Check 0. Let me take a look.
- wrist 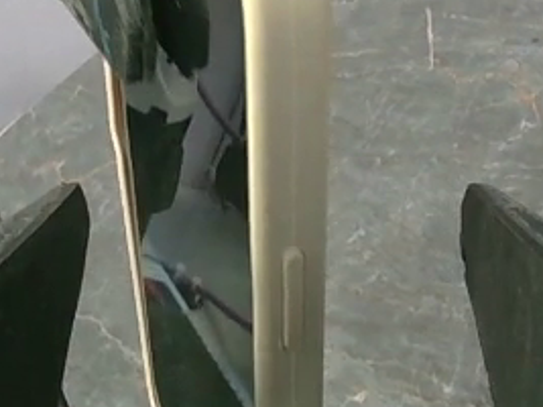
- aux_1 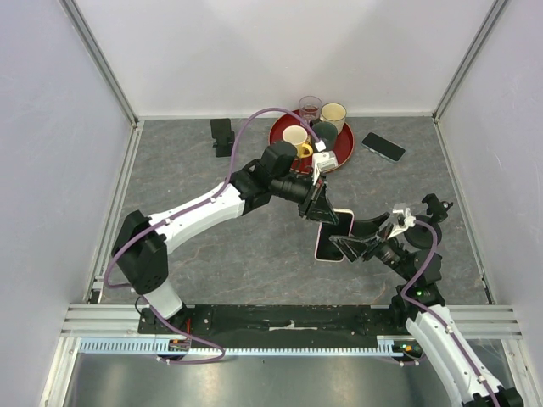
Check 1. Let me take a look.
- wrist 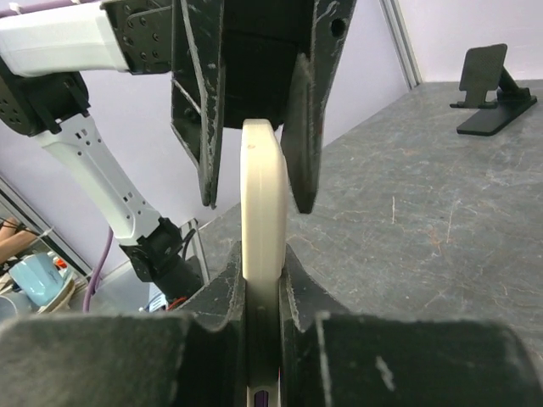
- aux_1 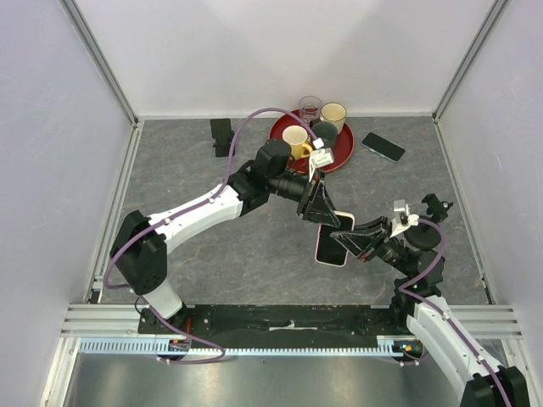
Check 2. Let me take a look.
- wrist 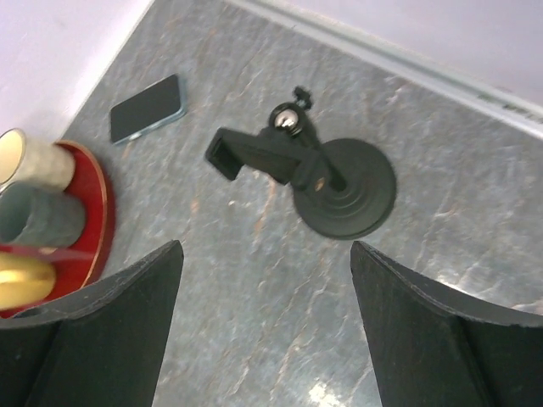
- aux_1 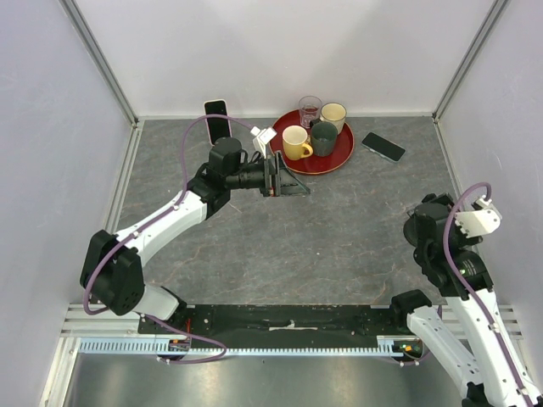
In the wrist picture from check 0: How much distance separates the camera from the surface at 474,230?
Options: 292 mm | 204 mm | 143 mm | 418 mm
143 mm
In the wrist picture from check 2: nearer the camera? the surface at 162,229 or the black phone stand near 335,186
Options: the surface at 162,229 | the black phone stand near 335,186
the black phone stand near 335,186
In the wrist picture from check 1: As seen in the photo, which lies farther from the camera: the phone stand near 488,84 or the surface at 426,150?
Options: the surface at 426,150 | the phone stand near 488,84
the surface at 426,150
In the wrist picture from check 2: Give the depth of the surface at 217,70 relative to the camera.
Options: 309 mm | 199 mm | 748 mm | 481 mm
481 mm
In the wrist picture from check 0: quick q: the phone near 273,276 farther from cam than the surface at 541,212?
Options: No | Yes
No
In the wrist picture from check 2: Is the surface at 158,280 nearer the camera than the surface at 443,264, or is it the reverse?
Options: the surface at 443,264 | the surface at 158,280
the surface at 158,280
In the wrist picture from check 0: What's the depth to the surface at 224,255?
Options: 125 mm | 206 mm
125 mm
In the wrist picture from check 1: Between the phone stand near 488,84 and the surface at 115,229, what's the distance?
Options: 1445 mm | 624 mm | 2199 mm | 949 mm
624 mm
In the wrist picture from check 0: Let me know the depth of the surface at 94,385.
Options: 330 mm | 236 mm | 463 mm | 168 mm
463 mm
